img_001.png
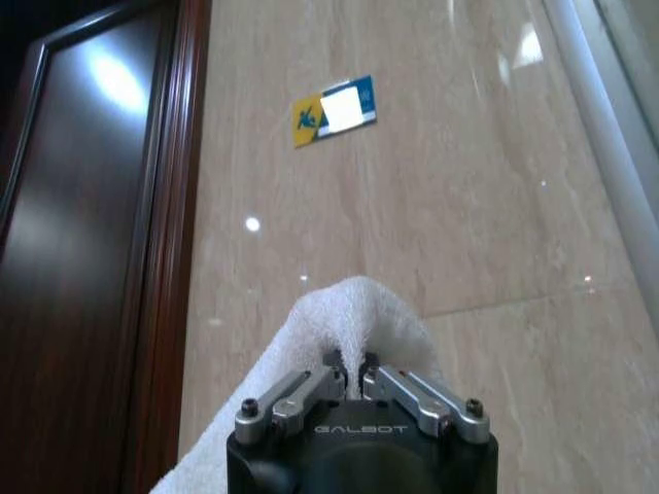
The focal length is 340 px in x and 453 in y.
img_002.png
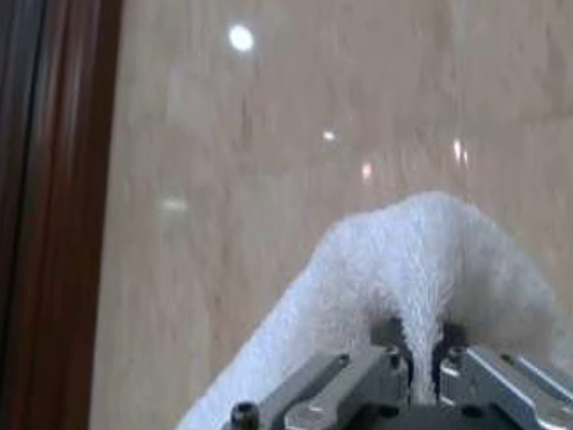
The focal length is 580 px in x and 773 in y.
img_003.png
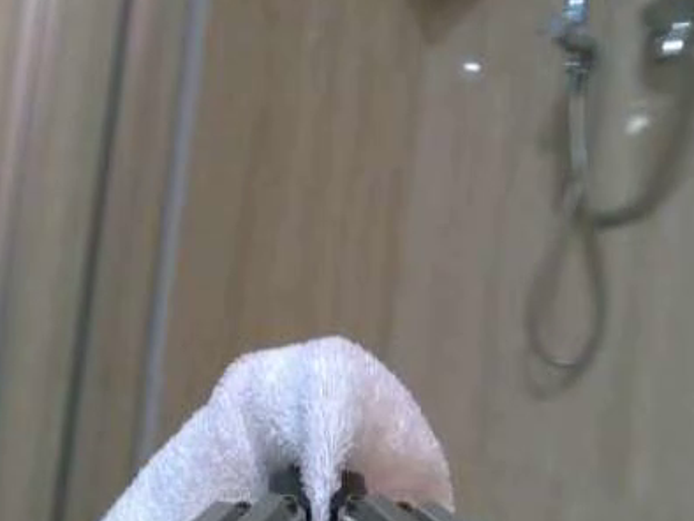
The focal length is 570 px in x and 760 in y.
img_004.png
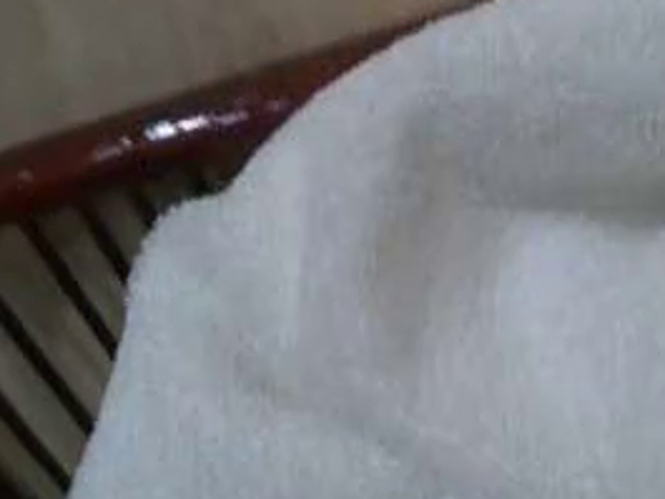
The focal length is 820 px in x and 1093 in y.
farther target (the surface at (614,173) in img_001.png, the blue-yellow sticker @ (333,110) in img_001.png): blue-yellow sticker @ (333,110) in img_001.png
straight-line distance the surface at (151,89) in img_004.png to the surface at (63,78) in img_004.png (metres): 0.023
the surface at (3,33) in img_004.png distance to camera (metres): 0.242
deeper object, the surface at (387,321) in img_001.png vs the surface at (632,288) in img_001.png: surface at (632,288) in img_001.png
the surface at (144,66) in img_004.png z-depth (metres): 0.241
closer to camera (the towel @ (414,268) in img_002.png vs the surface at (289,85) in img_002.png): towel @ (414,268) in img_002.png
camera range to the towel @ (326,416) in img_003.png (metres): 0.196
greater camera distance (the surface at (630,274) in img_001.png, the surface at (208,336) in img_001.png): surface at (208,336) in img_001.png
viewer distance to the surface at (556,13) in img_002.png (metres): 0.314
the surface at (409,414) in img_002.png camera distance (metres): 0.145
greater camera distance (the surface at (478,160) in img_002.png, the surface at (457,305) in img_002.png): surface at (478,160) in img_002.png
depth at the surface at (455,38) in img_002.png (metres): 0.339
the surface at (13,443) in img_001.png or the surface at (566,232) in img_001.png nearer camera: surface at (566,232) in img_001.png
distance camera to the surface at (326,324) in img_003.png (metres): 1.178
